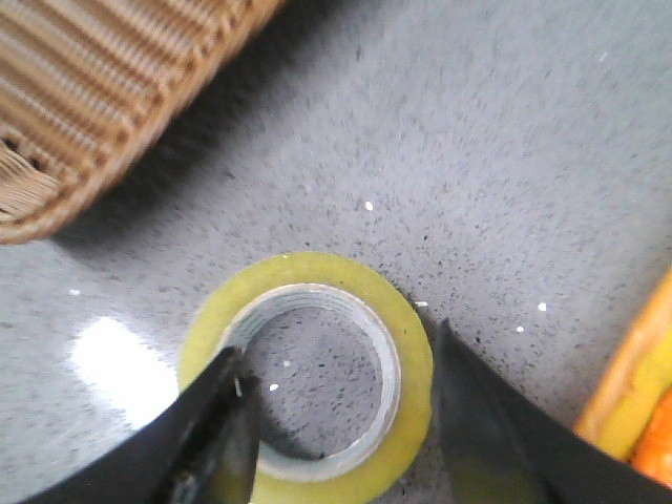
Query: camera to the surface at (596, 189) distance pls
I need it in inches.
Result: Approx. 11.7 in
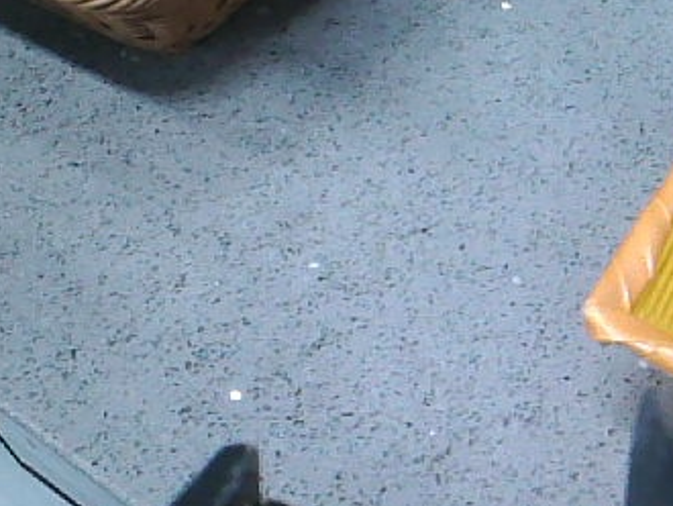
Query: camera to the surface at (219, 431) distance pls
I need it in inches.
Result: Approx. 14.1 in
